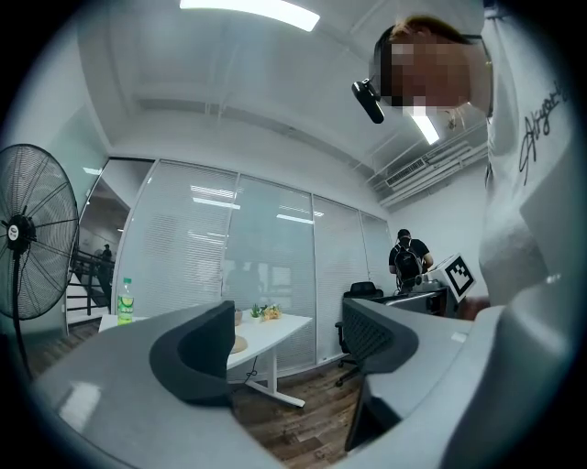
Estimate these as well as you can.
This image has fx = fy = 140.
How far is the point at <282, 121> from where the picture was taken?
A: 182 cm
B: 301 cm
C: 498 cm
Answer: A
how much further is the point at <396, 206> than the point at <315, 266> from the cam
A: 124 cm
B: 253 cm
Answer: A
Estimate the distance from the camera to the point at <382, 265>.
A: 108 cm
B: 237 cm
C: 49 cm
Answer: B
